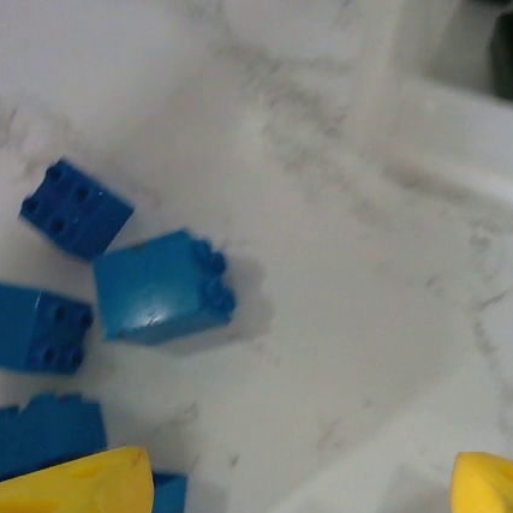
shift to point the fingers at the blue lego located at x=73, y=209 = Left 93 millimetres / up 23 millimetres
L/R of the blue brick located at x=23, y=329 w.r.t. gripper = Left
fingertips to the blue brick located at x=23, y=329 along approach axis = 80 millimetres
